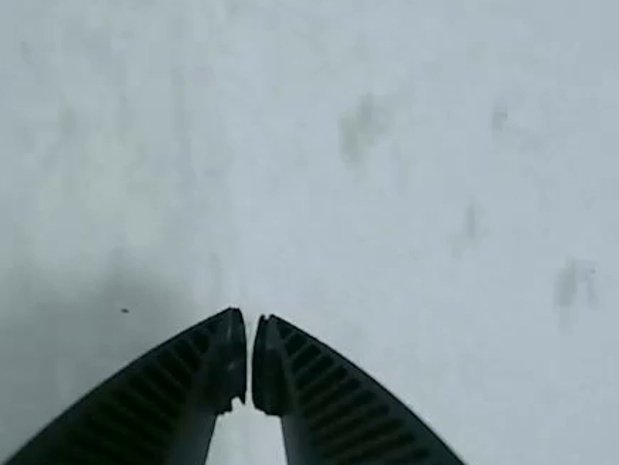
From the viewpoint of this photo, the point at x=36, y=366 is 0.147 metres away.
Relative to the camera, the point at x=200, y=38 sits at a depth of 0.173 metres.
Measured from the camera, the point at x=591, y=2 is 0.235 metres away.
